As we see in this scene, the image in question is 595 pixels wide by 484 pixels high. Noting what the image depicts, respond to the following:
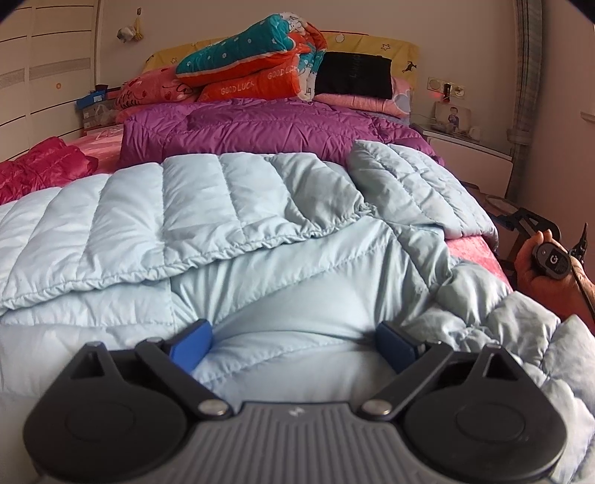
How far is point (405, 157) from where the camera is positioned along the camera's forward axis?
11.06 inches

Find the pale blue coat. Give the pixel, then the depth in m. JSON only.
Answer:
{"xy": [186, 209], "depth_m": 0.177}

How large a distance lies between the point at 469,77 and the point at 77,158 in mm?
1953

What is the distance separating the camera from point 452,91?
129.5 centimetres

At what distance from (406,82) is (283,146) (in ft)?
4.269

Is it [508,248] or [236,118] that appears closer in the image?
[236,118]

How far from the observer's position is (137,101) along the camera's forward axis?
125.6 cm

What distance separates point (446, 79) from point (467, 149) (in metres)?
0.602

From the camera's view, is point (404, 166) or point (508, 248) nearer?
point (404, 166)

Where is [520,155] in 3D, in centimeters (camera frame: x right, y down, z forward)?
(132.3, -62.8, 115.5)

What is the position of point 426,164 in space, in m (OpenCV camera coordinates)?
(0.156, -0.117, 0.293)

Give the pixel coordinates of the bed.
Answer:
(472,253)

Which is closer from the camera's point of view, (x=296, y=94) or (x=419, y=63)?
(x=296, y=94)

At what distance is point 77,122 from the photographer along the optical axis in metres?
1.719

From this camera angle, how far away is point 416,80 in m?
1.262

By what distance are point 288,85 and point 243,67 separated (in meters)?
0.235

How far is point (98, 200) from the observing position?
0.169 meters

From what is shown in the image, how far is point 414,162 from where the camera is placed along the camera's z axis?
0.907 ft

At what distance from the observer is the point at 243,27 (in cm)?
136.6
